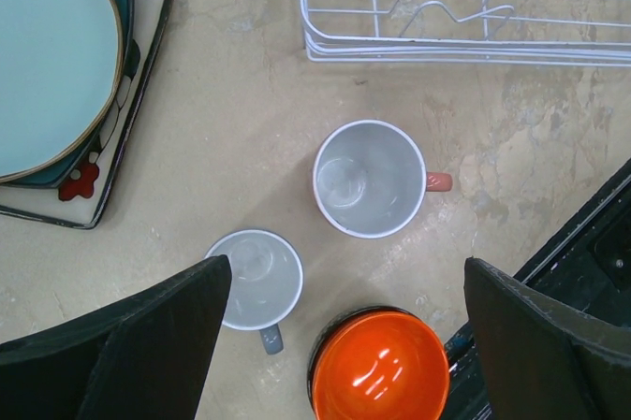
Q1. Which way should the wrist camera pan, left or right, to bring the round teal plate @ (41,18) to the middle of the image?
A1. left

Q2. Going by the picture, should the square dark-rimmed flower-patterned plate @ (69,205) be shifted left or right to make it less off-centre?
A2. right

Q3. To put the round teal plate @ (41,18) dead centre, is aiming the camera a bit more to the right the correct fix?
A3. no

